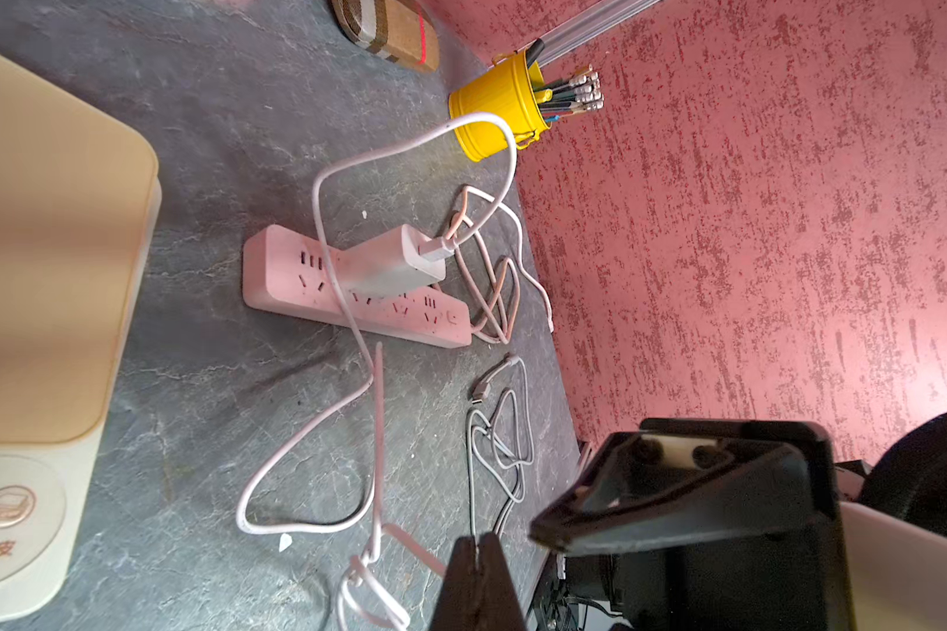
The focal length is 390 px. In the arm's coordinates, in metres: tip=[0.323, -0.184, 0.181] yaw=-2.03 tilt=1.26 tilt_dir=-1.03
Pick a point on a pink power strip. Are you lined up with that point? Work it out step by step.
Pink power strip: pixel (288, 287)
Where the gripper would land, going straight down: (144, 547)
Gap right in the picture ≈ 0.021 m
Gap up in the picture ≈ 0.127 m
Picture right, in the arm's axes = (cos(yaw), sin(yaw)) = (cos(-2.03), sin(-2.03)) = (-0.443, -0.896)
Picture up, in the arm's axes = (-sin(yaw), cos(yaw)) = (0.896, -0.443)
Move = gap right × picture right + gap up × picture up = 0.021 × (-0.443, -0.896) + 0.127 × (0.896, -0.443) = (0.104, -0.075) m
Target = tip + move = (0.323, -0.184) + (0.104, -0.075) = (0.427, -0.259) m
Length of the move = √(0.104² + (-0.075)²) = 0.128 m
Lined up (within 0.02 m)? 0.128 ≥ 0.02, so no
